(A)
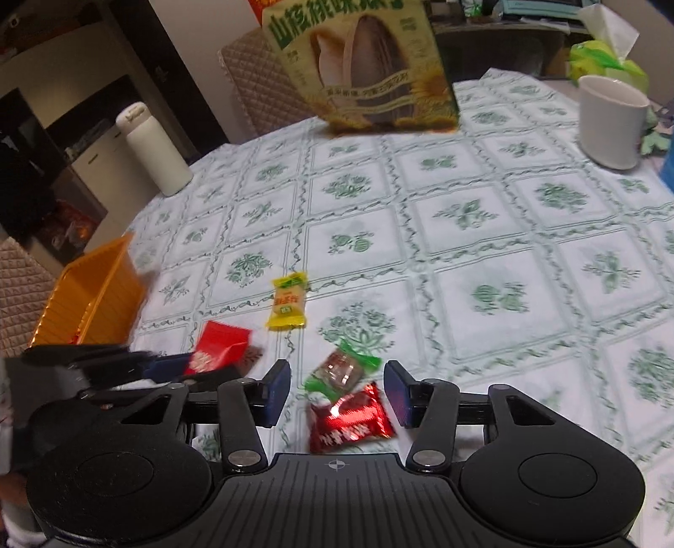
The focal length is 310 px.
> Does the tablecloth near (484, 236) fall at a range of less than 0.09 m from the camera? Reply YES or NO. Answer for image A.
NO
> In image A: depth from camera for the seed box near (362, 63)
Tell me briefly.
0.286 m from the camera.
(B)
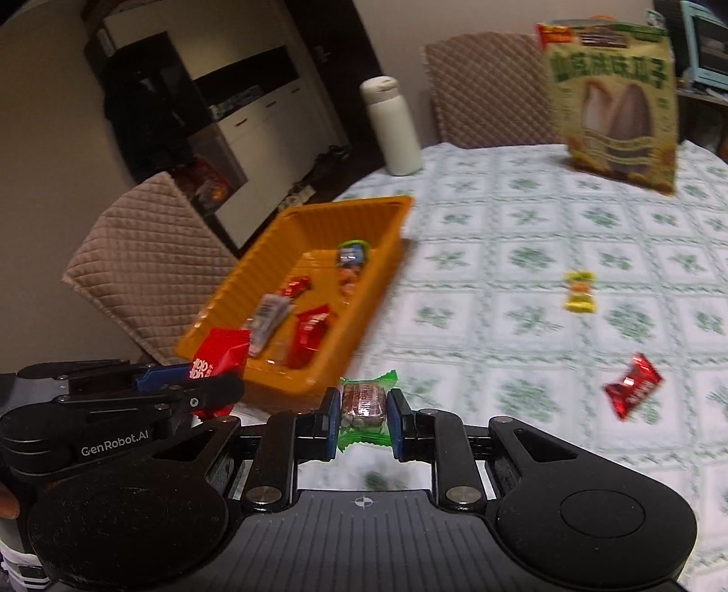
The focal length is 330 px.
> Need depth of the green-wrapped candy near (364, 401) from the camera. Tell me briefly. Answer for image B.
Somewhere near 0.131 m.
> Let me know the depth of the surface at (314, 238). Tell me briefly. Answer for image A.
0.283 m or so.
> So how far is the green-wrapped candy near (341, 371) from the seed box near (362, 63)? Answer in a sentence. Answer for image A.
I'd say 0.322 m.
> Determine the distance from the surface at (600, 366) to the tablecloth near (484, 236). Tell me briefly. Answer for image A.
About 0.132 m apart.
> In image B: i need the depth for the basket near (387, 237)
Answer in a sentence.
It's about 0.349 m away.
